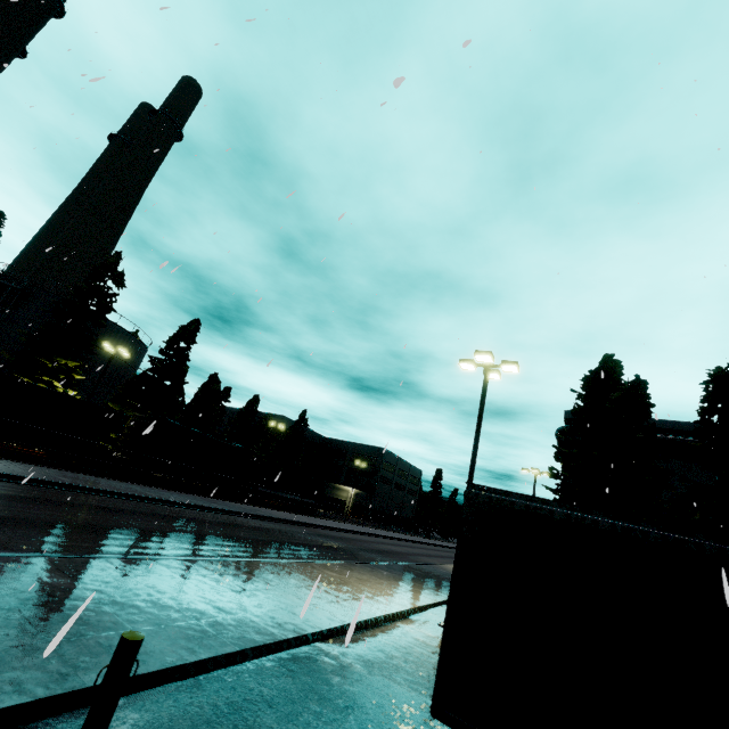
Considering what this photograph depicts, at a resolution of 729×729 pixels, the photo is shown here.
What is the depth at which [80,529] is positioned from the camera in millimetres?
11977

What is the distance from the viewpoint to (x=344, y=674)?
700 centimetres

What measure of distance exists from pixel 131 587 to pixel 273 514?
27240 mm

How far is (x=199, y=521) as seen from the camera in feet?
65.9

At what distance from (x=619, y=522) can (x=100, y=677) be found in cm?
665

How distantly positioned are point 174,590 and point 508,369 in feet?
44.6

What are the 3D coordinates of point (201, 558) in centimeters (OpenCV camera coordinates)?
(-513, 609, 1143)

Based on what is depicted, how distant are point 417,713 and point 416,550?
1526 inches

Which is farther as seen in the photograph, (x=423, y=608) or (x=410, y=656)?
(x=423, y=608)

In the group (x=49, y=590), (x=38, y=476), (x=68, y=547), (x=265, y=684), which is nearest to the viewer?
(x=265, y=684)

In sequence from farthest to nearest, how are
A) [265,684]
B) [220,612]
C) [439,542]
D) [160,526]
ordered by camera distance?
[439,542] > [160,526] > [220,612] > [265,684]

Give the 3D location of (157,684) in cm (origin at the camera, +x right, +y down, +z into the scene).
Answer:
(-293, 453, 516)

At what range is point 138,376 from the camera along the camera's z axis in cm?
4006

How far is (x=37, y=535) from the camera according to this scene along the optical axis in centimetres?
1012

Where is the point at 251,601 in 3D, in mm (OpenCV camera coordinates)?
(-2781, 5828, 8945)

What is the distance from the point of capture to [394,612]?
11797 mm

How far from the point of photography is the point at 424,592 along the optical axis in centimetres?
1652

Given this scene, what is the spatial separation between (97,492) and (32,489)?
3.50 metres

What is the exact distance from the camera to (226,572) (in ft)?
35.5

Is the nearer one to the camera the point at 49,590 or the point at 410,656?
the point at 49,590

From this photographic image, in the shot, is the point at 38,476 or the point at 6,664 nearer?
the point at 6,664

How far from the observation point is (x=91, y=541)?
36.1 feet

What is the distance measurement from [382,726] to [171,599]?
15.9 ft
